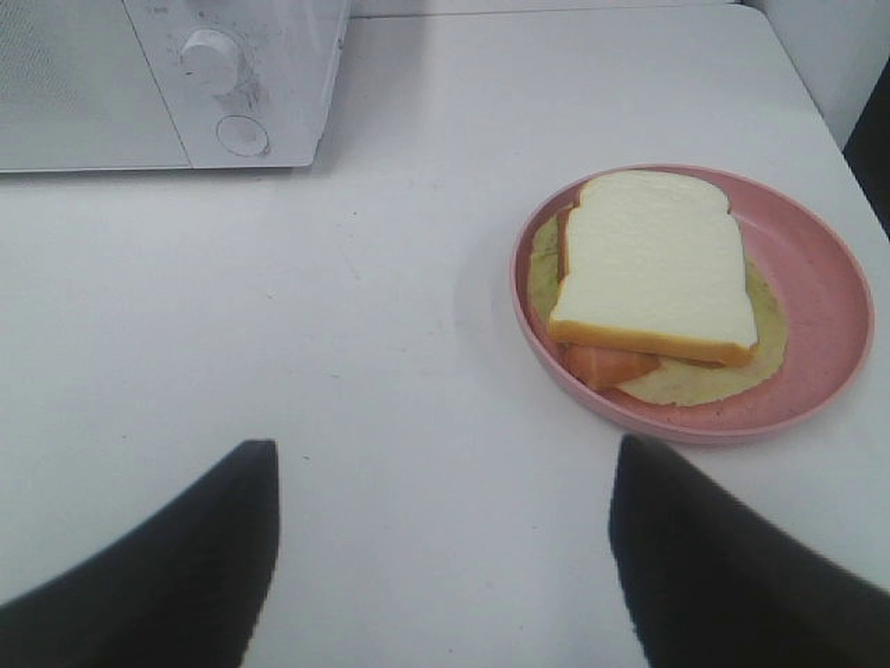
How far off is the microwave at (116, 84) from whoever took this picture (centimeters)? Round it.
47 cm.
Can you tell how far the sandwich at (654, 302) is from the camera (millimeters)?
Looks like 381 mm.
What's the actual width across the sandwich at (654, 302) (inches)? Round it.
roughly 5 in
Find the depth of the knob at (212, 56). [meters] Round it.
Its depth is about 0.44 m.
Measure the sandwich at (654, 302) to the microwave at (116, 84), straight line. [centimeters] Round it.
The distance is about 38 cm.
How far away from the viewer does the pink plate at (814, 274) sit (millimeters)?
Roughly 440 mm.
